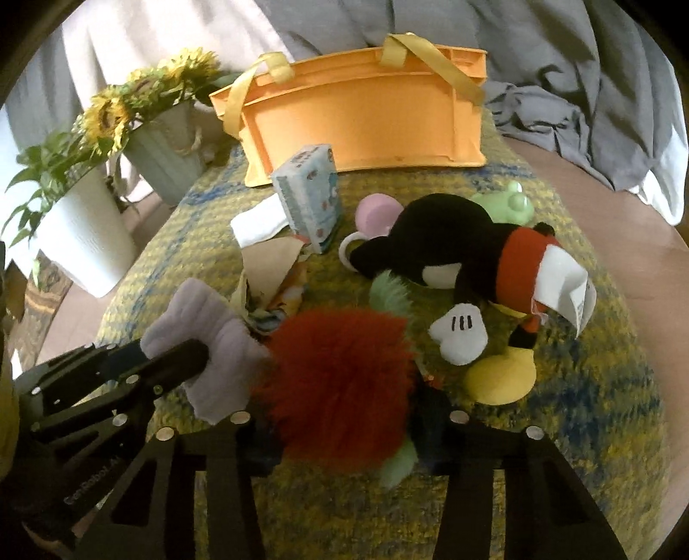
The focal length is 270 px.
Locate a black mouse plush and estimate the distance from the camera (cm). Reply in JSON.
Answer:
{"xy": [452, 254], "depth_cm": 12.4}

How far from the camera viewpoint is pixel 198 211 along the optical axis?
0.307m

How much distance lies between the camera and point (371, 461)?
7.6 cm

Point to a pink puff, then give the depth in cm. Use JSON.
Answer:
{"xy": [375, 211], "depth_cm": 17.4}

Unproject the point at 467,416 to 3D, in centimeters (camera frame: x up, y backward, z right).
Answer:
(-4.0, -7.6, 4.0)

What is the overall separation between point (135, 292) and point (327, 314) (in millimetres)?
263

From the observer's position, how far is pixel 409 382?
0.090m

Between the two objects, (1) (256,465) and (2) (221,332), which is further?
(2) (221,332)

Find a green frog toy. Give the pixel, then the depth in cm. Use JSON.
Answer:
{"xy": [513, 200], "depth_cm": 14.7}

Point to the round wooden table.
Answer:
[637, 241]

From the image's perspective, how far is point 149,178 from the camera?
31.4 cm

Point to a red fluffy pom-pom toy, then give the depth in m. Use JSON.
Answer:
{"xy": [340, 371], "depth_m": 0.090}

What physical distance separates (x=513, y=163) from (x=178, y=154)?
47.8cm

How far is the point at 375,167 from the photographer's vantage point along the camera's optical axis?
0.260m

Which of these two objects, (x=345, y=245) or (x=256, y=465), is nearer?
(x=256, y=465)

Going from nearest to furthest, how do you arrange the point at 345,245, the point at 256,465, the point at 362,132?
1. the point at 256,465
2. the point at 345,245
3. the point at 362,132

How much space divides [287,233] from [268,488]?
0.636 feet

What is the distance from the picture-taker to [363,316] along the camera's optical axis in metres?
0.106

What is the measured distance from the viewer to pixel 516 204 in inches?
5.74

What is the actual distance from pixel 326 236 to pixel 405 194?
95 millimetres

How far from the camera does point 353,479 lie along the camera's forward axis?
0.103 metres

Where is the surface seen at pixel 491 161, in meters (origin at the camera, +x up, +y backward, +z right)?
(0.163, -0.258, 0.175)

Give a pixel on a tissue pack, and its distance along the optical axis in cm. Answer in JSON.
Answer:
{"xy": [308, 200], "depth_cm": 16.5}
